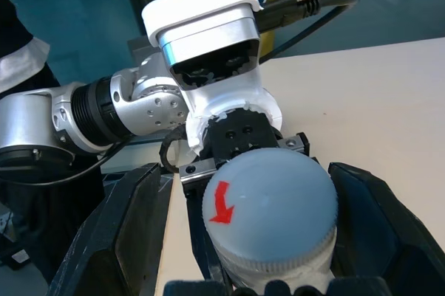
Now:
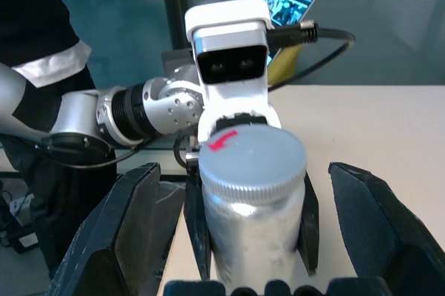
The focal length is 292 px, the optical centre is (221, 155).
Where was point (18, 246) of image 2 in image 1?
[12, 263]
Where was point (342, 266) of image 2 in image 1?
hidden
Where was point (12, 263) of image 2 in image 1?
[8, 280]
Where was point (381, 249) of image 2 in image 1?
on the gripper
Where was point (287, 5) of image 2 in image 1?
out of view
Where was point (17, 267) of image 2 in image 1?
[14, 284]
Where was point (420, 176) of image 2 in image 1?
[421, 142]
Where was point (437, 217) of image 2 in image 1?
out of view
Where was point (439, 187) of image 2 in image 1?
[444, 152]
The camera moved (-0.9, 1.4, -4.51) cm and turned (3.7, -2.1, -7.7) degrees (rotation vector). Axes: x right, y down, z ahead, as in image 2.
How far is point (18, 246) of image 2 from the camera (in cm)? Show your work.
Same point in image 1: (12, 263)
Lens distortion: small
Without the rotation = (12, 263) rotated by (-3.7, 2.1, 7.7) degrees = (10, 253)
Shift in x = 10 - 18 = -8 px, too small to triangulate
Depth ≈ 126.9 cm
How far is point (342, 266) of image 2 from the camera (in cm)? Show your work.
Same point in image 1: hidden, so can't triangulate
Depth ≈ 31.8 cm
